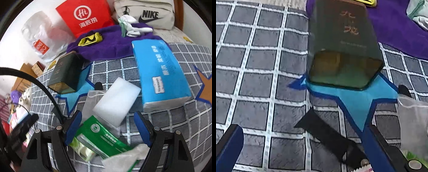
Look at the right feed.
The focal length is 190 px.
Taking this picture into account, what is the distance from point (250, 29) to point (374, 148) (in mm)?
235

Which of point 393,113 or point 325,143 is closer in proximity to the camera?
point 325,143

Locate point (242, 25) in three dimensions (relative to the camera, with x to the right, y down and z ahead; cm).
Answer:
(-11.6, -8.9, 24.6)

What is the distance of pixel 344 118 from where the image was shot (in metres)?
0.210

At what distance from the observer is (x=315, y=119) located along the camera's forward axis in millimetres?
193

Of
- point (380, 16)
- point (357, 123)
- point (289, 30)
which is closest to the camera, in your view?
point (357, 123)

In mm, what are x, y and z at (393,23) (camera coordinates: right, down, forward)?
(148, -126, 348)

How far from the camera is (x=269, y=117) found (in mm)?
185

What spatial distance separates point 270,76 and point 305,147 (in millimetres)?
93

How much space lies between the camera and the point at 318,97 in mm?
220

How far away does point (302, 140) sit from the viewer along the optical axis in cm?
17.9

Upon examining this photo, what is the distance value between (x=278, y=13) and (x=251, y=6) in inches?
1.75

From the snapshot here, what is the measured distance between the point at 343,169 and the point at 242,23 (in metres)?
0.237

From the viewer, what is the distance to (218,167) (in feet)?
0.225

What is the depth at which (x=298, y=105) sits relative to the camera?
204mm

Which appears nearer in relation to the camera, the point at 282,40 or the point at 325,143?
the point at 325,143

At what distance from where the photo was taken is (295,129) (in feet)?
0.609

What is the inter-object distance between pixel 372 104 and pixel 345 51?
8.5 centimetres

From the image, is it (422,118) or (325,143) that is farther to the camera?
(422,118)

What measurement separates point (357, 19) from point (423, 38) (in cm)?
15.4

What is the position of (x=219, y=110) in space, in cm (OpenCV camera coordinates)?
(-10.8, 2.7, 17.5)

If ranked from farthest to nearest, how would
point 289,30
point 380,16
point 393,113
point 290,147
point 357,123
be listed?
point 380,16, point 289,30, point 393,113, point 357,123, point 290,147

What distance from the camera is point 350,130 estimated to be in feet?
0.661
